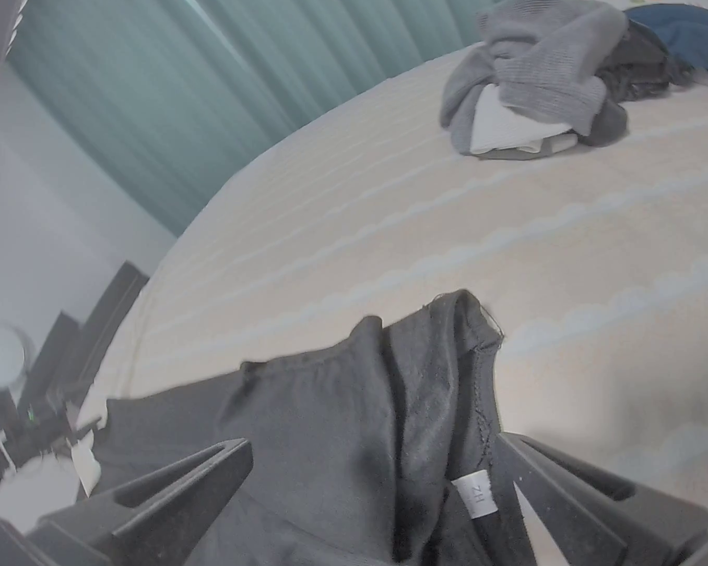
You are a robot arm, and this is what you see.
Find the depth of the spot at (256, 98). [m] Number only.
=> 1.29
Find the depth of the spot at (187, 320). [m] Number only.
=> 0.41
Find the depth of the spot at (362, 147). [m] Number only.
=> 0.46
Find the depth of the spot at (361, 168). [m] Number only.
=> 0.39
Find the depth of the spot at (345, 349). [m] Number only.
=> 0.18
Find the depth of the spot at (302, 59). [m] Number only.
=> 1.12
